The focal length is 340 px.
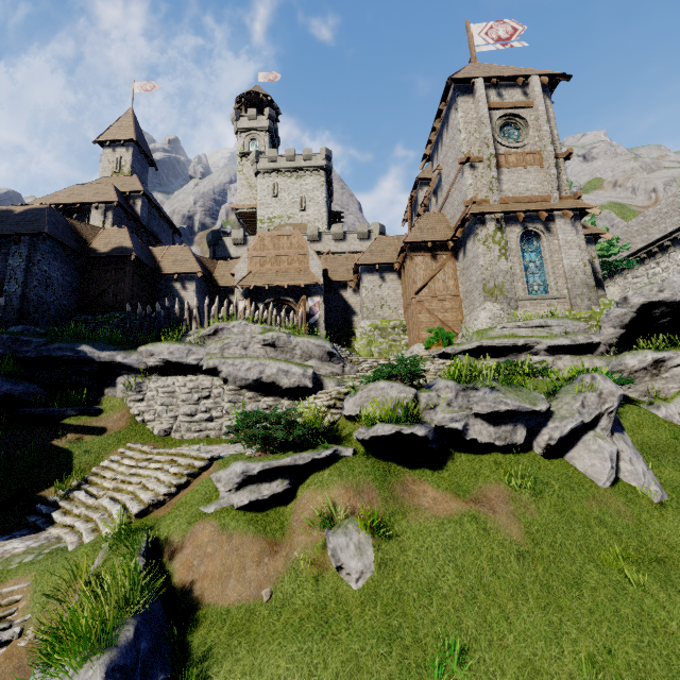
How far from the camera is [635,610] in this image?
19.6ft

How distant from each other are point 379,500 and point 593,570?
4277 millimetres

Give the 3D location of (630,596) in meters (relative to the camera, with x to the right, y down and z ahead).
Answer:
(5.28, 4.66, 6.18)

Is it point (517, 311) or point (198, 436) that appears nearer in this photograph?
point (198, 436)

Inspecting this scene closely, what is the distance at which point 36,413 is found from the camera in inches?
518

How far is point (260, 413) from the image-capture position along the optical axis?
9.05 metres

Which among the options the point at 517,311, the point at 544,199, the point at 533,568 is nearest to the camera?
the point at 533,568

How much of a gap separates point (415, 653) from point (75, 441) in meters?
13.4

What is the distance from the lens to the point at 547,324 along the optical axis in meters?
15.7

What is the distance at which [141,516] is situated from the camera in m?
8.33

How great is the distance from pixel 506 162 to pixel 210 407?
20758 mm

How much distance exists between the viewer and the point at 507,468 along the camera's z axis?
855 centimetres

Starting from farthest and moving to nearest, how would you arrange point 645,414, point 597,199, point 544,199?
1. point 597,199
2. point 544,199
3. point 645,414

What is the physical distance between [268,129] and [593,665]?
63.2 m

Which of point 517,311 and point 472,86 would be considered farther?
point 472,86

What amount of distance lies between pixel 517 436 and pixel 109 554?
9.83m

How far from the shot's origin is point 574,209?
61.3 ft

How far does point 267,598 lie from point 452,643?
3339 millimetres

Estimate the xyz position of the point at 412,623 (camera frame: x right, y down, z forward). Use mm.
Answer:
(1269, 4938, 5930)

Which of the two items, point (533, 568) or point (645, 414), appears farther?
point (645, 414)

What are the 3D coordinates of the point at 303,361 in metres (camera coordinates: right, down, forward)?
(-1.72, 1.02, 15.95)

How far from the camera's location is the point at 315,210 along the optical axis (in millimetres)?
48062

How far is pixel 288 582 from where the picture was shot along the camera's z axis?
6.69m
